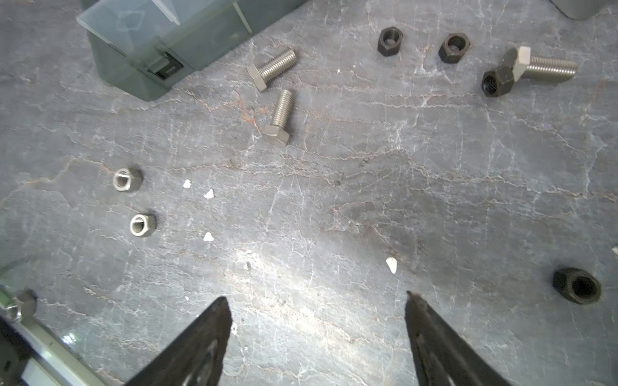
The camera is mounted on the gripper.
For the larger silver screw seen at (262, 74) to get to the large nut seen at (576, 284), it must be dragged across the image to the right.
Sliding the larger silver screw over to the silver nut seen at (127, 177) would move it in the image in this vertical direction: down.
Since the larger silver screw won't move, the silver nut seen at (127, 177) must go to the right in the image to meet it.
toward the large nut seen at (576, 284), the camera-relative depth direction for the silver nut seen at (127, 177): closer
